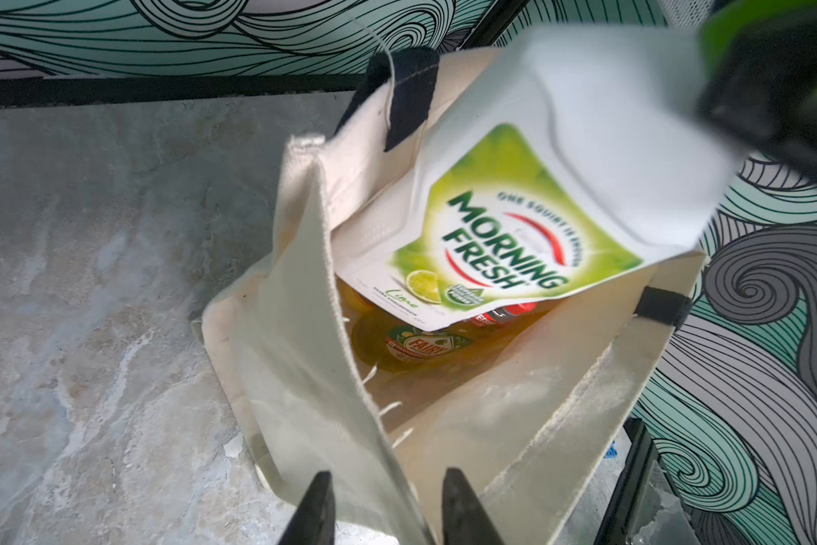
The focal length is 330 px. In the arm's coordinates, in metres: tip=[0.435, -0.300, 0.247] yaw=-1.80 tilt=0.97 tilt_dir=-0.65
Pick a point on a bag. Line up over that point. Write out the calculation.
Bag: at (526, 426)
Going straight down, the gripper lands at: (242, 451)
Gap right in the image ~ 0.101 m
Gap up in the image ~ 0.014 m
Image right, in the arm's axes = (cos(yaw), sin(yaw)) = (cos(-1.80), sin(-1.80)) = (-0.227, -0.974)
Image up, in the arm's axes = (-sin(yaw), cos(yaw)) = (0.974, -0.227)
Move = gap right * image right + gap up * image up = 0.101 * (-0.227, -0.974) + 0.014 * (0.974, -0.227) = (-0.009, -0.102) m
Target = tip + move = (0.435, -0.300) + (-0.009, -0.102) = (0.426, -0.402) m
Length of the move = sqrt((-0.009)**2 + (-0.102)**2) = 0.102 m
Lined up before moving (within 0.02 m)? 0.102 >= 0.02, so no
